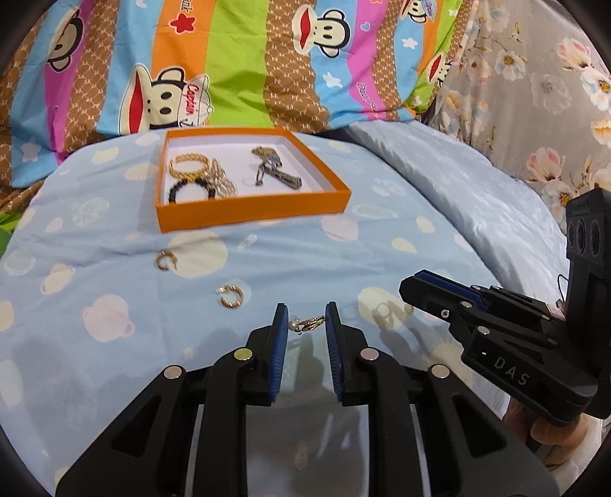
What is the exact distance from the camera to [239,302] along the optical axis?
16.7 cm

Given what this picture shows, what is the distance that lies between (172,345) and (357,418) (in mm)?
133

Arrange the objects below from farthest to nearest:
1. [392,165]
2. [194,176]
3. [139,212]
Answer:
[392,165] > [194,176] > [139,212]

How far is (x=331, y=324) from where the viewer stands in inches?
3.93

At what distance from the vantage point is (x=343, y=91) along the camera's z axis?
565mm

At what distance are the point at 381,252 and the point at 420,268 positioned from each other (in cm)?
5.2

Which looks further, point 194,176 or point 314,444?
point 194,176

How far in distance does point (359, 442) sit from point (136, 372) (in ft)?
0.501

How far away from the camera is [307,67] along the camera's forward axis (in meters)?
0.495

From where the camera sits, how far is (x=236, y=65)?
1.325 ft

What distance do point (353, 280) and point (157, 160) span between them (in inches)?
11.97

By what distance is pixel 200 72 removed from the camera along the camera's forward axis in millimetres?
375

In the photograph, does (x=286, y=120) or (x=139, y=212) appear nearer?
(x=139, y=212)

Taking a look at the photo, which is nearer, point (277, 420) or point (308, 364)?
point (277, 420)

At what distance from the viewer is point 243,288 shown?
0.580 ft

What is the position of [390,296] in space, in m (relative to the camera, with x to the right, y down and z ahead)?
(0.079, 0.045, 0.206)

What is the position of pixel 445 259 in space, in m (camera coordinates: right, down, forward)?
(0.188, 0.015, 0.275)

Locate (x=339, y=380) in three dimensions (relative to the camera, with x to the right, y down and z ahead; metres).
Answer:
(0.011, 0.043, 0.067)

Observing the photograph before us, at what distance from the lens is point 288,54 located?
466 mm

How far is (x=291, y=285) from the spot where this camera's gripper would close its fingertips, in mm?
61

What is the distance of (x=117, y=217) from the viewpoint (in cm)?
18.6

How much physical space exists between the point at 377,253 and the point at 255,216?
0.437 feet

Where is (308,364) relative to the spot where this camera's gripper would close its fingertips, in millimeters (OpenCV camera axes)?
(3, 45, 16)

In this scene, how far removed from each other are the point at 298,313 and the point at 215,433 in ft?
0.443

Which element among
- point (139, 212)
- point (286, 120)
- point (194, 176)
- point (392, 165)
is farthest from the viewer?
point (286, 120)

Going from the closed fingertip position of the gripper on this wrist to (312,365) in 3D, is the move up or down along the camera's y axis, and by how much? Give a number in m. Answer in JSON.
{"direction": "down", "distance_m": 0.045}

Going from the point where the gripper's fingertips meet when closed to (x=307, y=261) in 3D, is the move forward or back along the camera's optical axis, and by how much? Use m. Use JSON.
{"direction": "forward", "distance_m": 0.081}
